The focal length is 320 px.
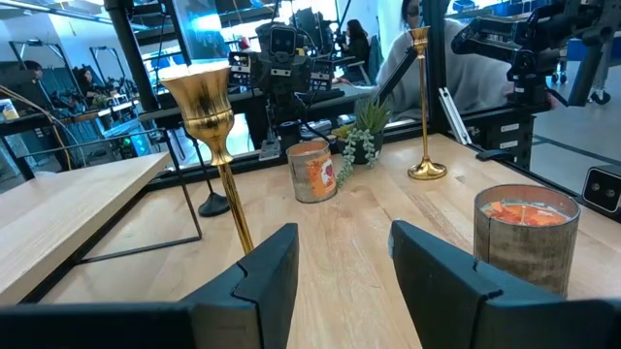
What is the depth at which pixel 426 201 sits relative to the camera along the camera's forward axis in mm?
476

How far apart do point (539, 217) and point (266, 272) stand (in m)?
0.28

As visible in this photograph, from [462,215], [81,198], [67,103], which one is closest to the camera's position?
[81,198]

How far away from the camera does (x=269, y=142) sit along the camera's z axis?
0.87 meters

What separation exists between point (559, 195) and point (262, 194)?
0.47 m

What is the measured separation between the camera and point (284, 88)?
1.846 ft

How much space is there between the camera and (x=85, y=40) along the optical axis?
14.650ft

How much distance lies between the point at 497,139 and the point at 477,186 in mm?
324

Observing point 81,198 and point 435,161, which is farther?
point 435,161

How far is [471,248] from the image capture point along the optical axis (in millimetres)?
356

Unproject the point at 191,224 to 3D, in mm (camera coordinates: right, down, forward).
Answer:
(-213, 82, 549)

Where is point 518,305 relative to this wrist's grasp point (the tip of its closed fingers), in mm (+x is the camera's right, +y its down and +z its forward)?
(23, 2, -60)

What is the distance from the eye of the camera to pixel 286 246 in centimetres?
8.4

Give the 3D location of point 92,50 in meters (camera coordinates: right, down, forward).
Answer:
(-3.109, -1.793, 4.380)

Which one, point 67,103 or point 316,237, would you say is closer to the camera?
point 316,237

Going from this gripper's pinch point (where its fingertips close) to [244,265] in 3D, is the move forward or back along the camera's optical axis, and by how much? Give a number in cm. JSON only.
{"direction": "back", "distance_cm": 3.6}

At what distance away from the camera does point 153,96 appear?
107.4 centimetres

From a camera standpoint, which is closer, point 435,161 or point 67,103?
point 435,161

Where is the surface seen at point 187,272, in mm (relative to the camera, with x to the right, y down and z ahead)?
(-168, 127, 418)

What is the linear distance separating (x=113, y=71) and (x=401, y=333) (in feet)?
18.88

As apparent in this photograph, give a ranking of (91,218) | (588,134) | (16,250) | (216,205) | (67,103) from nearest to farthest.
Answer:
(16,250) → (91,218) → (216,205) → (588,134) → (67,103)

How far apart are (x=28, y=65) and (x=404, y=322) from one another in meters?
5.32

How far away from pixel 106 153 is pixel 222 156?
5.10 meters

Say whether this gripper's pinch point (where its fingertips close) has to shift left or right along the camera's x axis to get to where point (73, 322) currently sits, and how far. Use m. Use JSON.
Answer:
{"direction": "left", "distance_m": 0.038}

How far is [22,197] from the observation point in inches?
14.03

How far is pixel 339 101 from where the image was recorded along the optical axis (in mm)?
1090

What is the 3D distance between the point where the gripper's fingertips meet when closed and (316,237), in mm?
334
